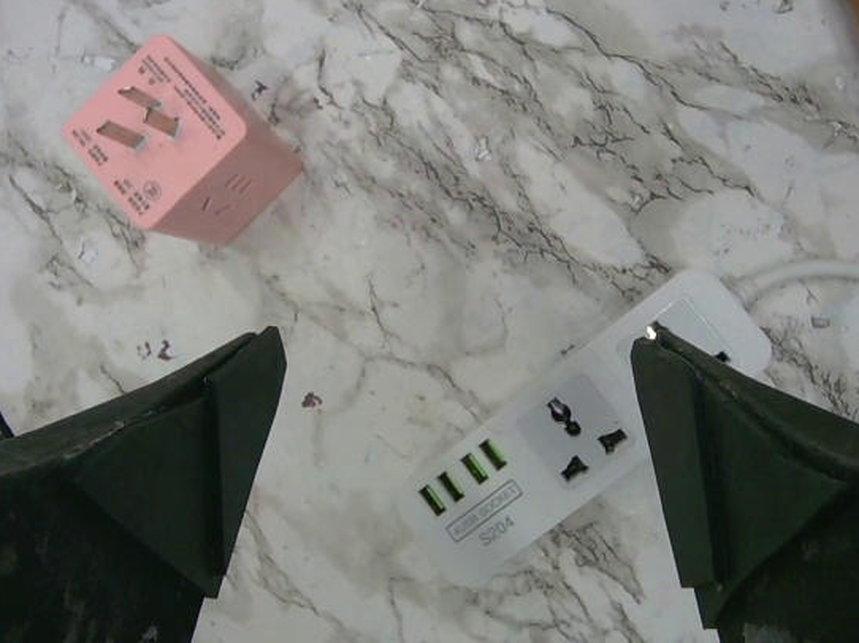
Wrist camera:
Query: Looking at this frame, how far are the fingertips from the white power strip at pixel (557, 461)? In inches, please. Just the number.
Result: 4.6
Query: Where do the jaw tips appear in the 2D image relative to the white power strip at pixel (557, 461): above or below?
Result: above
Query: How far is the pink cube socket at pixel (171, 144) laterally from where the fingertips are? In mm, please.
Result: left by 116
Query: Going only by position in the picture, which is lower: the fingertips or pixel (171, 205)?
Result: the fingertips
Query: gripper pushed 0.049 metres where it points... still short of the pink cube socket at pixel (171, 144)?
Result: yes
